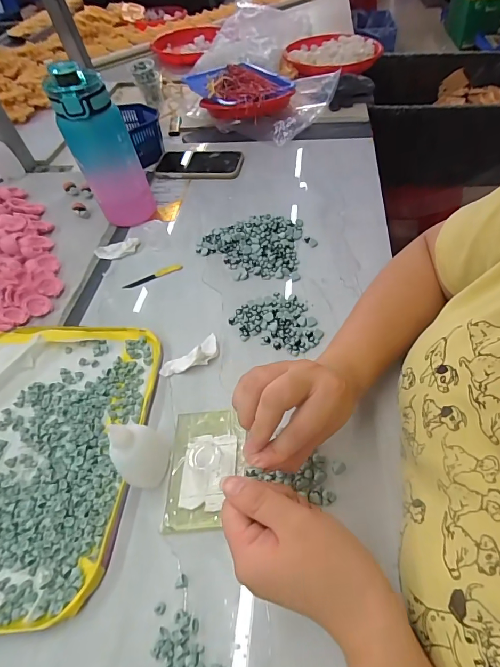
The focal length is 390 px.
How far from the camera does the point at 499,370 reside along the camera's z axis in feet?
0.73

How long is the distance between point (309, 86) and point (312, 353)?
2.263 ft

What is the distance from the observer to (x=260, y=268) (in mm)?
524

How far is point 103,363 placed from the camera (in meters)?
0.47

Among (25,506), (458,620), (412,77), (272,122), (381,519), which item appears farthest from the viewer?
(412,77)

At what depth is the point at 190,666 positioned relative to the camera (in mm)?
293

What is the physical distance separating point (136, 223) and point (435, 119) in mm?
809

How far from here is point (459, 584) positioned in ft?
0.68

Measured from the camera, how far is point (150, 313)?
0.51 metres

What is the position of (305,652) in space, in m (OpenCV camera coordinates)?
(0.045, 0.231, 0.293)

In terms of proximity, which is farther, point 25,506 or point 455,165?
point 455,165

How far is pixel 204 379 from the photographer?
44.4 cm

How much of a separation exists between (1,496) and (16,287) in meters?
0.27

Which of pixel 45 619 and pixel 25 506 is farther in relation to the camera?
pixel 25 506

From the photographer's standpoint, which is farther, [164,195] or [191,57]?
[191,57]

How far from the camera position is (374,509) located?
12.95 inches

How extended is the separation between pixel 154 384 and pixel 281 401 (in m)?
0.22

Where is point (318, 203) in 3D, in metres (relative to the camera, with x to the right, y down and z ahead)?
(0.117, -0.216, 0.605)

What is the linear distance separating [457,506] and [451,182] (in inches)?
43.20

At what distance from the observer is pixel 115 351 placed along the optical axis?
1.560 feet

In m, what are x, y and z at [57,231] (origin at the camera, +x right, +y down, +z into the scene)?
(-0.289, -0.164, 0.640)

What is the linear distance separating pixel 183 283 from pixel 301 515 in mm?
369

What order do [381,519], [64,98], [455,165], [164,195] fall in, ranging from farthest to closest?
1. [455,165]
2. [164,195]
3. [64,98]
4. [381,519]
